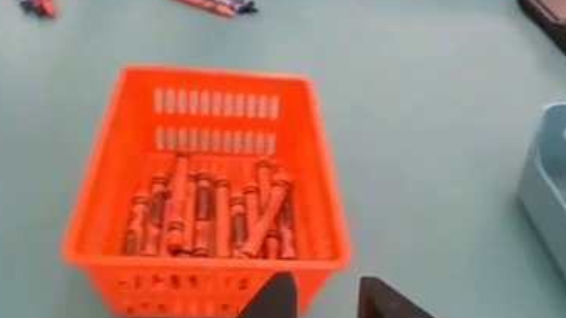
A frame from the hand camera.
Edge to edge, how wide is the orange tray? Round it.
I'd estimate 0.11 m.
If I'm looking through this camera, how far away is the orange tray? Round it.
Somewhere near 0.31 m.
